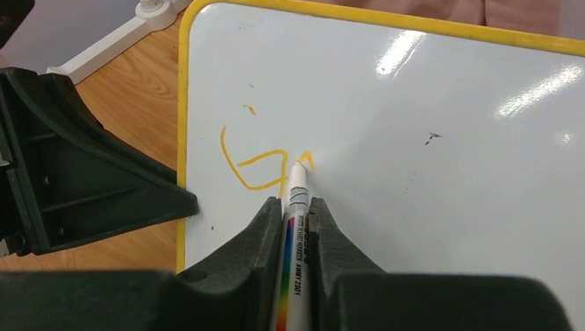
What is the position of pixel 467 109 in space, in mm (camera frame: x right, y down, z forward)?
(77, -24, 160)

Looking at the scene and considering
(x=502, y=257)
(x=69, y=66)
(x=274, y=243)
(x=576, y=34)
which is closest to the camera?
(x=274, y=243)

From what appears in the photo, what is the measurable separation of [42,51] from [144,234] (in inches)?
14.01

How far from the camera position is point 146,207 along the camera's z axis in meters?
0.223

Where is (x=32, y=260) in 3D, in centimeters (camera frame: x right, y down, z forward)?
(-27.1, 9.9, 40.9)

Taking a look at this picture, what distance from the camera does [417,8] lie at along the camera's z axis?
0.261m

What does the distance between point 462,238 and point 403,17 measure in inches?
4.24

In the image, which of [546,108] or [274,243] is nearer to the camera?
[274,243]

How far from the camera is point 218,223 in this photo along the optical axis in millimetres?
230

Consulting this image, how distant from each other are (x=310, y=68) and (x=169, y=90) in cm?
38.5

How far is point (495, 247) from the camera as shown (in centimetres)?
17.4

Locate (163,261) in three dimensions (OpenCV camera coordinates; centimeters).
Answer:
(-12.7, 9.5, 38.3)

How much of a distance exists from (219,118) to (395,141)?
9.3 centimetres

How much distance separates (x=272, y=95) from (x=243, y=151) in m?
0.036

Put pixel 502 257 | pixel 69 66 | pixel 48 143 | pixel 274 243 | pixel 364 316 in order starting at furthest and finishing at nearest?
pixel 69 66 → pixel 48 143 → pixel 502 257 → pixel 274 243 → pixel 364 316

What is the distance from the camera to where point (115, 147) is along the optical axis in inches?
9.00

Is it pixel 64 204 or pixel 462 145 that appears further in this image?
pixel 64 204

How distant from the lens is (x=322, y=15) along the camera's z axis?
0.171 m

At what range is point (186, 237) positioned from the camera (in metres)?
0.244

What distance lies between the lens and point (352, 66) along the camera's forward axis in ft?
0.571

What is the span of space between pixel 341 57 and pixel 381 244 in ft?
0.324

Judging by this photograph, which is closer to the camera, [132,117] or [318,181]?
[318,181]

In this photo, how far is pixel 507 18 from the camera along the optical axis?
197 millimetres
